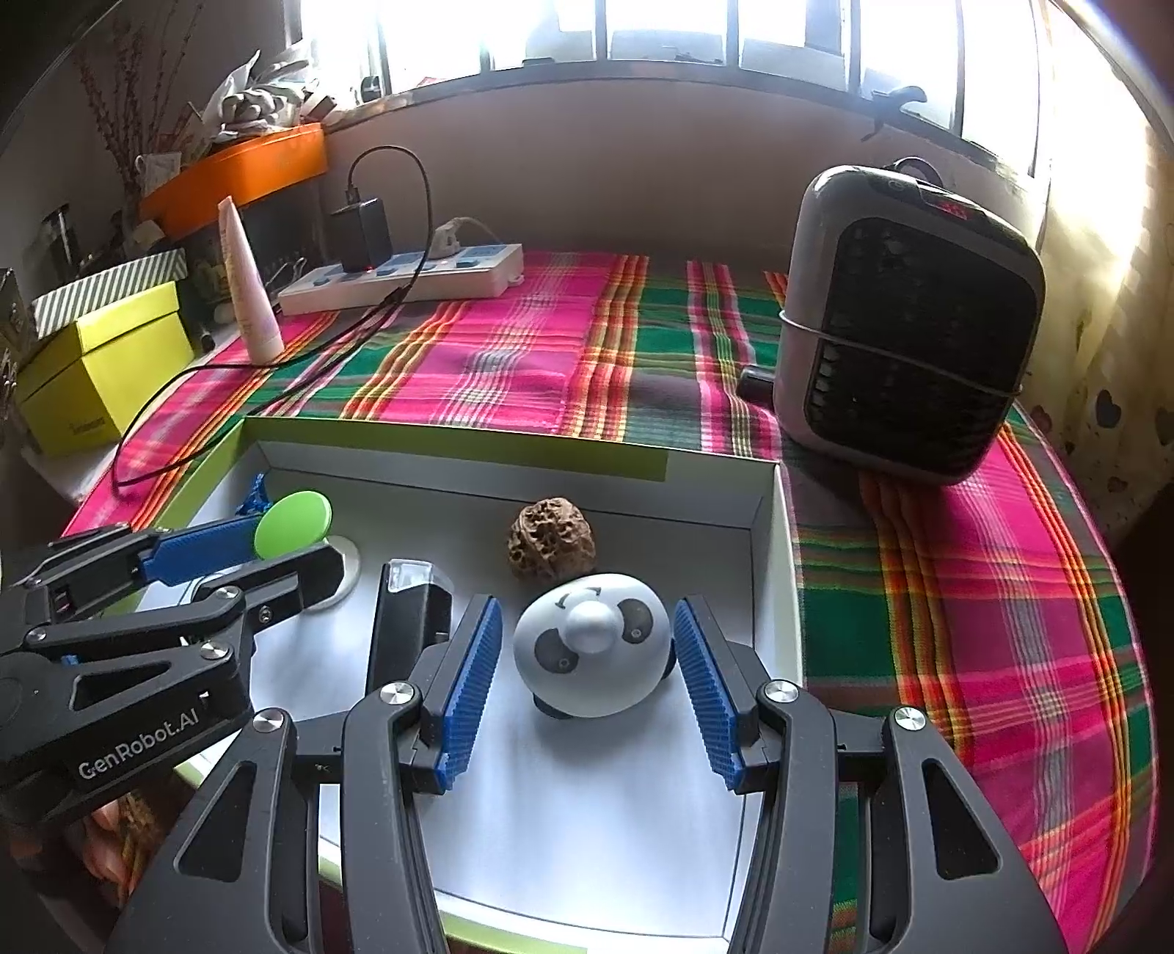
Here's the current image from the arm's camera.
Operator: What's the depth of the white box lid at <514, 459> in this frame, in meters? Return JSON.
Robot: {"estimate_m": 0.161}
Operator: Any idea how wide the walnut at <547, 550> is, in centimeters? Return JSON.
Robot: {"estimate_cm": 2.8}
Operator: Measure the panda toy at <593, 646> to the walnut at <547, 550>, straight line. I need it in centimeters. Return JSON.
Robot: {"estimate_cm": 3.2}
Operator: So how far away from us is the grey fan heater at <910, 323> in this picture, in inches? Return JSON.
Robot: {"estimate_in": 5.0}
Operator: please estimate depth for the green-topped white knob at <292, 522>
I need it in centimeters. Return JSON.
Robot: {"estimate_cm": 13.4}
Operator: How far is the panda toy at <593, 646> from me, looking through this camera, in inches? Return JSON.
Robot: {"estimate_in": 4.5}
